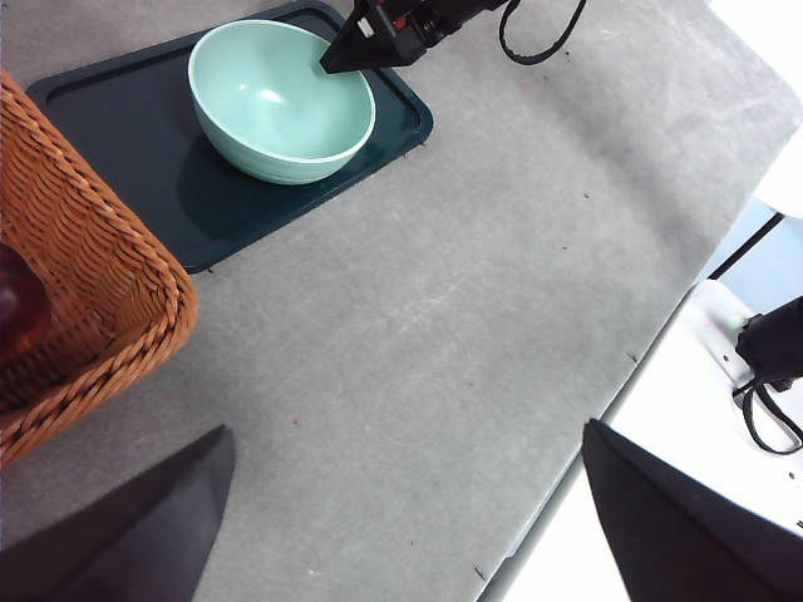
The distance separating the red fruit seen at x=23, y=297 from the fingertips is 222 millimetres.
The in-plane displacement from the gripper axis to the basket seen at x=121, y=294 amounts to 152 millimetres left and 30 millimetres down.
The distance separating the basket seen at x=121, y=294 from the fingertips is 235 millimetres.
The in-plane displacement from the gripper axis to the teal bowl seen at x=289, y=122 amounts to 92 millimetres left and 47 millimetres up.
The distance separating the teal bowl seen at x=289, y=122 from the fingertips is 359 millimetres.
